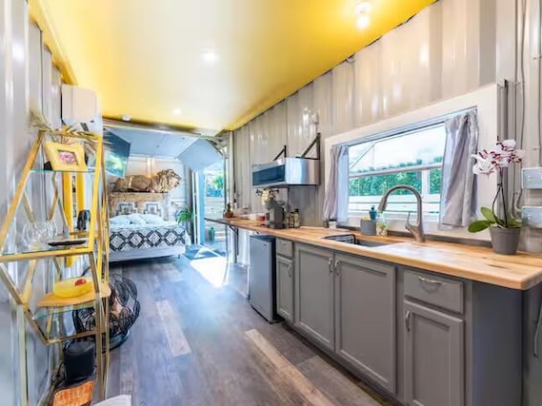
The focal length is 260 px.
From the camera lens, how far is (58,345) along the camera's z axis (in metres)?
1.96

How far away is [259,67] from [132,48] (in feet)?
3.99

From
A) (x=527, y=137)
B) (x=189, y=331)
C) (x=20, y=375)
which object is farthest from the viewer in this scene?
(x=189, y=331)

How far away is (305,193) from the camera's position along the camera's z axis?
325cm

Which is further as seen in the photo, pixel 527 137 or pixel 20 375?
pixel 527 137

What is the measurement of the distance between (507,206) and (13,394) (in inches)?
110

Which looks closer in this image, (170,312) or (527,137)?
(527,137)

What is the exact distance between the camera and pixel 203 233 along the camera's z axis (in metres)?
7.62

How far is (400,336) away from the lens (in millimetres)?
1494

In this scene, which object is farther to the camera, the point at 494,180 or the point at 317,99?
the point at 317,99

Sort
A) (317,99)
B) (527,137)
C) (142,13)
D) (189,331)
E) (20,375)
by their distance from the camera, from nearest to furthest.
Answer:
(20,375) → (527,137) → (142,13) → (189,331) → (317,99)

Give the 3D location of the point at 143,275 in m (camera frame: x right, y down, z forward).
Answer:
(-2.22, 1.25, 4.34)

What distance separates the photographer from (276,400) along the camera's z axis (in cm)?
162

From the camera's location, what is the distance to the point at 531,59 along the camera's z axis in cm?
146

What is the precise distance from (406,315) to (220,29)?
2432 mm

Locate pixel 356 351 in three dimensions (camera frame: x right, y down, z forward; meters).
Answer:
(0.57, 1.00, 1.75)

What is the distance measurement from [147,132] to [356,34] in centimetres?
412

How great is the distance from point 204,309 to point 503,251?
8.91ft

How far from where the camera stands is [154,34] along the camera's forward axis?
2115 mm

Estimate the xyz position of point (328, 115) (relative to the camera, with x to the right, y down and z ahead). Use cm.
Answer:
(63, -98, 288)

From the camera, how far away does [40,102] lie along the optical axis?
1681 millimetres

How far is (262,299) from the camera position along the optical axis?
2787mm

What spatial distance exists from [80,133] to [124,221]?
495 cm
